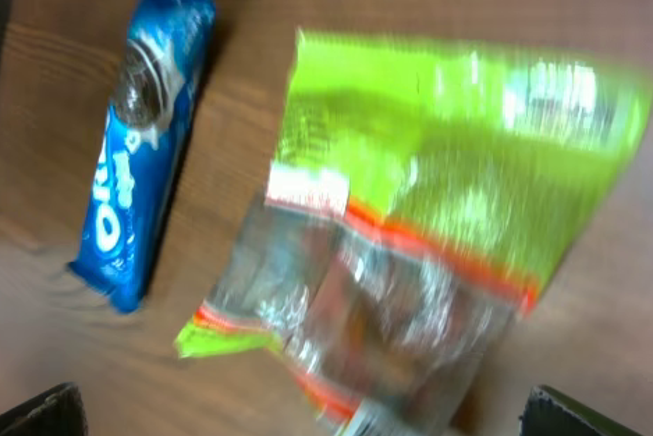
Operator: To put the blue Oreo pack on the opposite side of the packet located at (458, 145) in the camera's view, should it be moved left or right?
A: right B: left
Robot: A
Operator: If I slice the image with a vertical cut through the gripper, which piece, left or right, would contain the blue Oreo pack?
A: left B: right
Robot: A
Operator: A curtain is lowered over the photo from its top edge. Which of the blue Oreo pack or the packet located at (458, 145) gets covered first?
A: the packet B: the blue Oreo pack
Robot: B
